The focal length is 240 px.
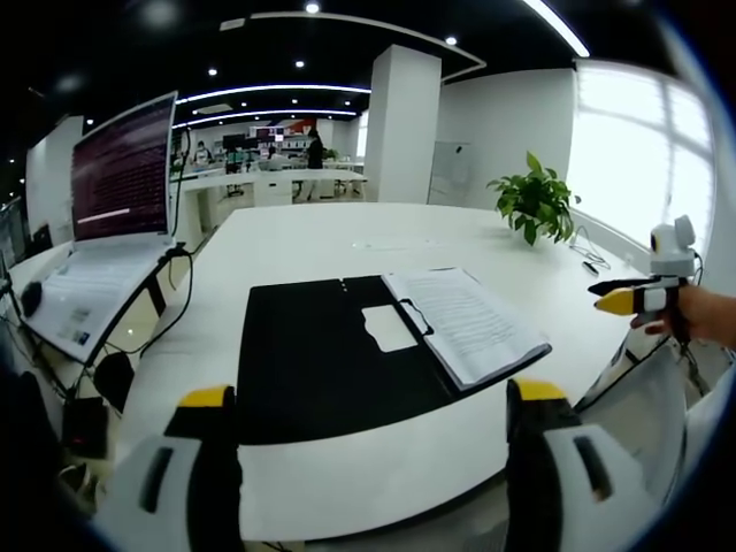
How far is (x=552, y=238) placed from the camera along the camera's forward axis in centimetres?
107.3

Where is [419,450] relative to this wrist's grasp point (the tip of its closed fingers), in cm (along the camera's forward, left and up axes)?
(8.5, -4.7, -12.3)

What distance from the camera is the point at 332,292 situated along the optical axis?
17.81 inches

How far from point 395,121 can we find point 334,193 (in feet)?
8.80

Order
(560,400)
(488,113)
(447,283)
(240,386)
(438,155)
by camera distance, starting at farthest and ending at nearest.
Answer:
1. (438,155)
2. (488,113)
3. (447,283)
4. (240,386)
5. (560,400)

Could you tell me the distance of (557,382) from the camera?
26.5 centimetres

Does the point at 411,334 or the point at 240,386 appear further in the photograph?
the point at 411,334

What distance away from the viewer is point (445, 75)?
2.90 m

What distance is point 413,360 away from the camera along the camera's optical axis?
0.32 metres

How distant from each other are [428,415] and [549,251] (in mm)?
980

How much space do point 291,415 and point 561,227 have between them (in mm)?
1098

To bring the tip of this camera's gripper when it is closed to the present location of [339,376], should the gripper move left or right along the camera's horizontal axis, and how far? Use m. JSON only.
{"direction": "left", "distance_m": 0.042}

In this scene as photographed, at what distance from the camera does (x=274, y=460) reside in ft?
0.57

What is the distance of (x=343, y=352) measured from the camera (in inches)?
12.67

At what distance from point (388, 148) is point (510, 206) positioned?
223.4 centimetres

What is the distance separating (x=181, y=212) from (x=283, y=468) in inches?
101.71

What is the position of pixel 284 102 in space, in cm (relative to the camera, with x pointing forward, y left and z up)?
(502.2, 231.1, 466.6)

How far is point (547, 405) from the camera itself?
68mm

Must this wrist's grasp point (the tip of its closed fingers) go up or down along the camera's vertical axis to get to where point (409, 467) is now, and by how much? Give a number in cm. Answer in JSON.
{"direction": "down", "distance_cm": 13.2}

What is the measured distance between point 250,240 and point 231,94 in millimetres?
5846

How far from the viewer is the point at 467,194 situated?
3161 mm

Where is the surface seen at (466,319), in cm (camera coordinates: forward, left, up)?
(38.7, -16.4, -7.4)

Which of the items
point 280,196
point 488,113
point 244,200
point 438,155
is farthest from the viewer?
point 244,200

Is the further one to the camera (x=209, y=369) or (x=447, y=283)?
(x=447, y=283)

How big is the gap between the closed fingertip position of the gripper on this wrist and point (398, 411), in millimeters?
164

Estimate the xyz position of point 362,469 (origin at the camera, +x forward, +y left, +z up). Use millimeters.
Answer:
(179, 7, -188)

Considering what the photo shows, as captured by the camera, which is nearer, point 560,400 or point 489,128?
point 560,400
